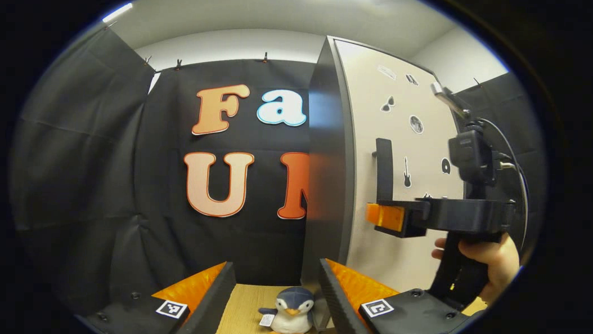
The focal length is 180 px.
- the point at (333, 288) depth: 9.1 cm.
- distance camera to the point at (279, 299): 32.2 cm.
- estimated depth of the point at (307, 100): 81.6 cm.
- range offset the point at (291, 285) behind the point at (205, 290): 56.0 cm.
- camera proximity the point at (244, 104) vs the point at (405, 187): The point at (405, 187).
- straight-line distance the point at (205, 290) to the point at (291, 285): 75.4 cm.
